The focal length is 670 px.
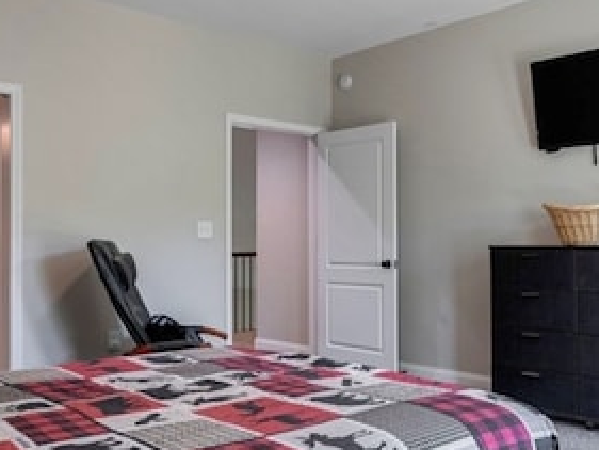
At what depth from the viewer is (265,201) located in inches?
258

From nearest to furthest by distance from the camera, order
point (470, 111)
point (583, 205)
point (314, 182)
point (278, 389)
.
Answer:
point (278, 389)
point (583, 205)
point (470, 111)
point (314, 182)

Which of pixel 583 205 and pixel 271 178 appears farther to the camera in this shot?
pixel 271 178

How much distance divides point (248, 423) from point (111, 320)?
10.6 ft

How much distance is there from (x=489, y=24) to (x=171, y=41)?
86.9 inches

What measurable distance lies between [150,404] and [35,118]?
9.76 ft

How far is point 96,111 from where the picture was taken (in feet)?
14.7

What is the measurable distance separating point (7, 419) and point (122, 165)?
3119 mm

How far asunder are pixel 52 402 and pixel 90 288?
277 cm

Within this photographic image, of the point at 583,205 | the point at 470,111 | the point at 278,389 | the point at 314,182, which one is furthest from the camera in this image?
the point at 314,182

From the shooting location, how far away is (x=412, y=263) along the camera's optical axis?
16.5ft

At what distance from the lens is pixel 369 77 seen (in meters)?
5.35

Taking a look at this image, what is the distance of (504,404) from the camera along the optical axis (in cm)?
163

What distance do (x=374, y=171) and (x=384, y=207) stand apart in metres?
0.29

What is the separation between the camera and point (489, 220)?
14.7ft

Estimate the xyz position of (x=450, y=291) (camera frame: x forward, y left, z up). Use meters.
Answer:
(4.76, -1.10, -0.48)

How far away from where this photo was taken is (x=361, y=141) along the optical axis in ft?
16.9

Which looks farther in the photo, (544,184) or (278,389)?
(544,184)

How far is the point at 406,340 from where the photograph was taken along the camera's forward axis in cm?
508

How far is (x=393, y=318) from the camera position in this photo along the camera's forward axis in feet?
16.0

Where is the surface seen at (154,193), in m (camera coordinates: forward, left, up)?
(4.70, 0.96, 0.22)

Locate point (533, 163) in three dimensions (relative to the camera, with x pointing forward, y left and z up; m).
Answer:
(4.23, -1.53, 0.40)

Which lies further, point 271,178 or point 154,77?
point 271,178
